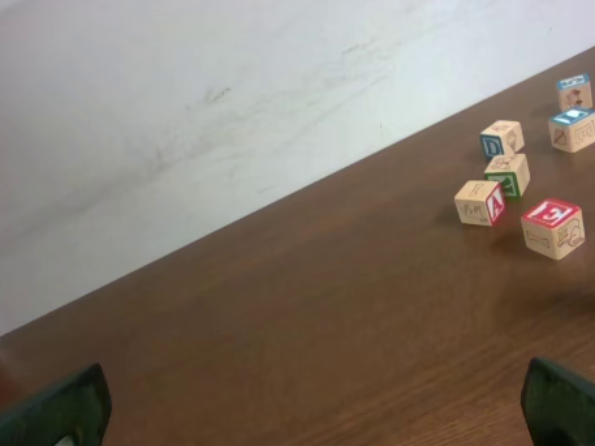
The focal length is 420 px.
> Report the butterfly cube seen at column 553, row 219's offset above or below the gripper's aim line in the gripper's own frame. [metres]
It's 0.055 m down in the gripper's frame.
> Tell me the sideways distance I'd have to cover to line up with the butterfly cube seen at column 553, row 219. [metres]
Estimate: 0.172 m to the right.
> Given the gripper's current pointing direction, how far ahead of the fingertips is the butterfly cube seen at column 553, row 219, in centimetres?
21.0 cm more.
